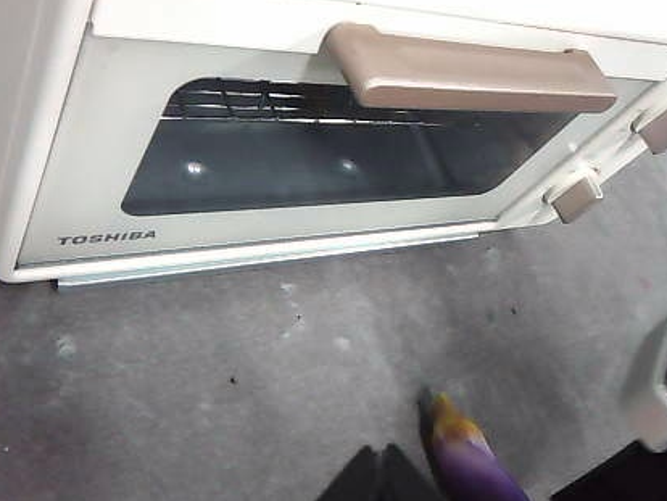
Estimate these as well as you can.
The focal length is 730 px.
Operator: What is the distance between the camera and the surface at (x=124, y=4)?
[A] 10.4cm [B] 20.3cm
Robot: [B] 20.3cm
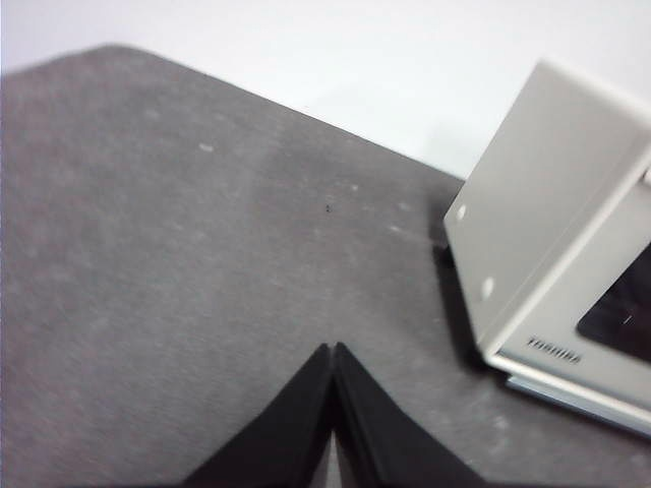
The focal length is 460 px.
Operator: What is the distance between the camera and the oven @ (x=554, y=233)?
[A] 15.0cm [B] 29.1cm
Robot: [B] 29.1cm
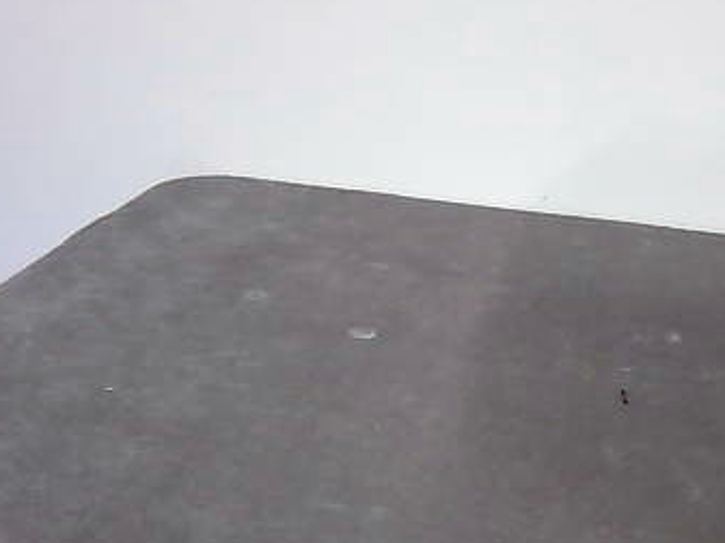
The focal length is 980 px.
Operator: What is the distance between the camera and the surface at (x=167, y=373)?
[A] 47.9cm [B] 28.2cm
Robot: [A] 47.9cm
